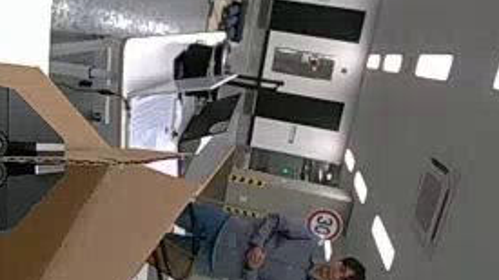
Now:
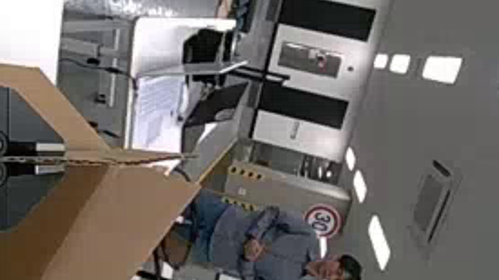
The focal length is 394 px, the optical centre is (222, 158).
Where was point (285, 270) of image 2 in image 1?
[289, 276]
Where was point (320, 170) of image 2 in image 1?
[320, 173]
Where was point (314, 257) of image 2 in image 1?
[318, 262]
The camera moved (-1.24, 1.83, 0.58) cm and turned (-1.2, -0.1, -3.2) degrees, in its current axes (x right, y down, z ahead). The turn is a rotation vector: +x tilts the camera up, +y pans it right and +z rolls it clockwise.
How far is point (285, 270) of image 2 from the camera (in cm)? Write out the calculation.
Match in image 1: (289, 276)
Lens distortion: small
Without the rotation = (289, 276) rotated by (1.2, 0.1, 3.2) degrees = (283, 271)
Parallax in x = 283 - 285 = -2 px, too small to triangulate
Estimated depth ≈ 240.3 cm
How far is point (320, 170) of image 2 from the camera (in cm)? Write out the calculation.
Match in image 1: (320, 173)
Lens distortion: small
Without the rotation = (320, 173) rotated by (1.2, 0.1, 3.2) degrees = (320, 170)
Parallax in x = 320 - 320 = 0 px, too small to triangulate
Estimated depth ≈ 861.7 cm
